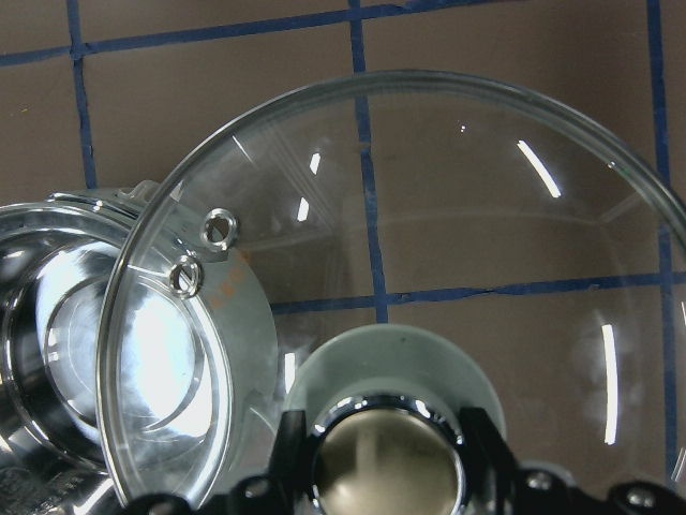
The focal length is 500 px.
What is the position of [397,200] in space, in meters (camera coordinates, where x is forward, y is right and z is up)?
(0.414, 0.043, 0.048)

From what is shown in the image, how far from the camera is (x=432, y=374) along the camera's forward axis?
152mm

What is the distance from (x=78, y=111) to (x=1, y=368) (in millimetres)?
223

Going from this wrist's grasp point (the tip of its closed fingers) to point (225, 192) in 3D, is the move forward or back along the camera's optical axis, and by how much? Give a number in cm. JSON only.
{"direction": "forward", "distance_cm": 5.0}

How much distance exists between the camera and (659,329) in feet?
1.34

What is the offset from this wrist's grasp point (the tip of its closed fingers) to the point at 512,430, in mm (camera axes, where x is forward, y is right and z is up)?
(265, 131, -90)

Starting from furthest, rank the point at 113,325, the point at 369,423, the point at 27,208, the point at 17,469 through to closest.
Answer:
1. the point at 17,469
2. the point at 27,208
3. the point at 113,325
4. the point at 369,423

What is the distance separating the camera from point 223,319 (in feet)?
0.93

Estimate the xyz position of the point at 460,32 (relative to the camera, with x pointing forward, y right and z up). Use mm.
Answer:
(405, 94, 183)

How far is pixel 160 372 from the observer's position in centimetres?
34.4

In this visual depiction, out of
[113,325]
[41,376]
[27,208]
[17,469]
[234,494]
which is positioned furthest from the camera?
[41,376]

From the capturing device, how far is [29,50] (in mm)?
431

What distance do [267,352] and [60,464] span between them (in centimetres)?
21.8

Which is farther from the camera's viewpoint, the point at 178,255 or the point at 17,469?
the point at 17,469

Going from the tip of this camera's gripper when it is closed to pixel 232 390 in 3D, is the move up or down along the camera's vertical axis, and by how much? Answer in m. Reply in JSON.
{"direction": "down", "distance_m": 0.022}

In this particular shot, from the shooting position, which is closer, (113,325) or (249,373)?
(113,325)

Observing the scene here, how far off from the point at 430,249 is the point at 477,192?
60 mm

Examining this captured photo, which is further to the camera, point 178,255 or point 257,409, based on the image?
point 257,409

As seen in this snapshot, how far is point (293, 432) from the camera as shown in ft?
0.46

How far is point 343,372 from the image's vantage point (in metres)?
0.15

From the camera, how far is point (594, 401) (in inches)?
16.44

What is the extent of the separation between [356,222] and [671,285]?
0.26 m

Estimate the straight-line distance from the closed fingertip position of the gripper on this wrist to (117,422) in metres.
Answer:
0.11

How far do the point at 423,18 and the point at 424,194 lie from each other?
0.469 ft

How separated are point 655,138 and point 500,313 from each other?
18.7 cm

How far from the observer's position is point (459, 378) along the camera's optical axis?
0.15 m

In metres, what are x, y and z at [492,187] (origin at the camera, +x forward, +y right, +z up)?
(0.405, 0.120, 0.057)
